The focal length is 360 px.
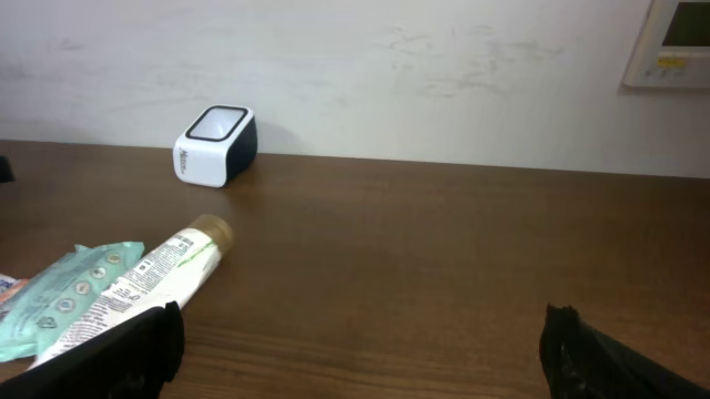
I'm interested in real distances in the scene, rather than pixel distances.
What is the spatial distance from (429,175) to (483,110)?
5.24 inches

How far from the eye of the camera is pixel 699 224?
0.461m

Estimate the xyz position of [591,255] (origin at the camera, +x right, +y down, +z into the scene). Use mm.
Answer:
(270, 64, 401)

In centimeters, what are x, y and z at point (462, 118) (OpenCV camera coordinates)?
(17.7, -12.9, 57.7)

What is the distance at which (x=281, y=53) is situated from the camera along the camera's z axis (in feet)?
1.842

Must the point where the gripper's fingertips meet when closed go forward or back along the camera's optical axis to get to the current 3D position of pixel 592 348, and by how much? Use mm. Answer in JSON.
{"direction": "back", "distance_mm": 21}

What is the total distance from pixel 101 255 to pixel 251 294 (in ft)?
0.444

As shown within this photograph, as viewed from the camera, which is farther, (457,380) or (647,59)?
(647,59)

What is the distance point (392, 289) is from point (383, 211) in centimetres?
14.7

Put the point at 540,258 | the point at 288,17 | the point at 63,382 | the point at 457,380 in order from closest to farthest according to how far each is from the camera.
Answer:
the point at 63,382 → the point at 457,380 → the point at 540,258 → the point at 288,17

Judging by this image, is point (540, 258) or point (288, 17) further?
point (288, 17)

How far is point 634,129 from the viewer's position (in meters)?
0.554

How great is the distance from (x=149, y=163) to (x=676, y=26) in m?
0.801

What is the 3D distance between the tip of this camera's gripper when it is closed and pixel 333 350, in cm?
21.3

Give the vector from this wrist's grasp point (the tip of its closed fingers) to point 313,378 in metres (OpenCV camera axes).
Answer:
(-0.028, 0.099, 0.172)

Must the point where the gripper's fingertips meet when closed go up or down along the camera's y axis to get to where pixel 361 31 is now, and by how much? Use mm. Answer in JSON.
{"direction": "up", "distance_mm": 282}

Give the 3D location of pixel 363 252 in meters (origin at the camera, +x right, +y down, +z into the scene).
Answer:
(0.013, 0.060, 0.400)

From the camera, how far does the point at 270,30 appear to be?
1.792 ft

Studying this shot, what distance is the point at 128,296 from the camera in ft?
0.924

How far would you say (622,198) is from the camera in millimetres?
516

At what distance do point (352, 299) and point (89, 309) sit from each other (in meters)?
0.211

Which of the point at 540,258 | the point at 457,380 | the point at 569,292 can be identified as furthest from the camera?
the point at 540,258

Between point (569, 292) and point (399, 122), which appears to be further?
point (399, 122)

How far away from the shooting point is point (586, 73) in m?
0.524

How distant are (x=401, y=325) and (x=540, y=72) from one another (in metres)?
0.439

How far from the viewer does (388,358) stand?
282mm

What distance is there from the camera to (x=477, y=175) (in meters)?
0.575
